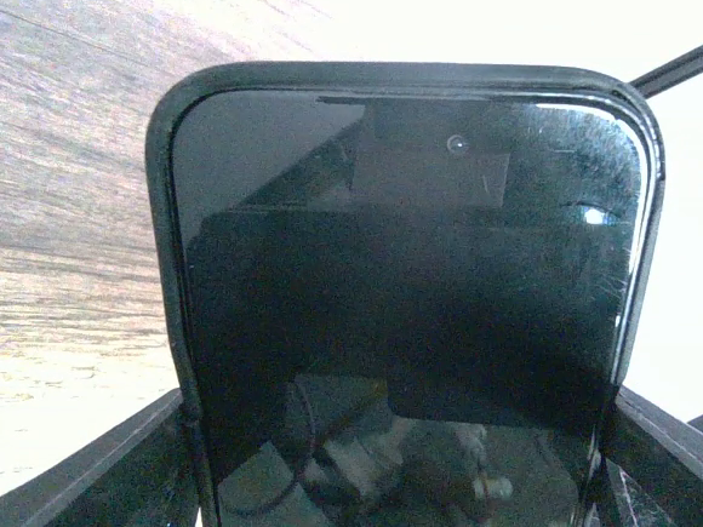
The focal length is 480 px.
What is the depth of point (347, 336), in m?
0.080
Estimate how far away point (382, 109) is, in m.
0.069
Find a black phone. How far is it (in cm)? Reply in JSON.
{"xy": [405, 248], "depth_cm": 7.5}
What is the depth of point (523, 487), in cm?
8.7
